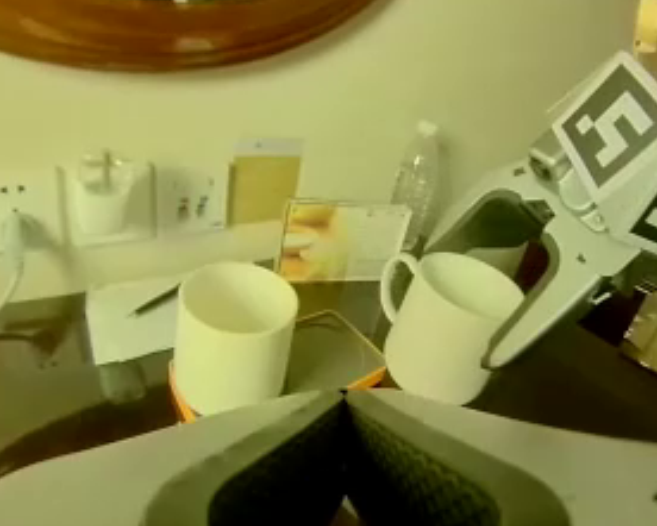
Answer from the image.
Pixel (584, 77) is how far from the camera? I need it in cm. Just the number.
103
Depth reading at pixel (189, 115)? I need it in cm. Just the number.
36
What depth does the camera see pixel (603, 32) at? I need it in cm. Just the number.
101
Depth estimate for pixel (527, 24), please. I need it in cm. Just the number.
66
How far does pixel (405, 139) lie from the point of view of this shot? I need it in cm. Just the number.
58
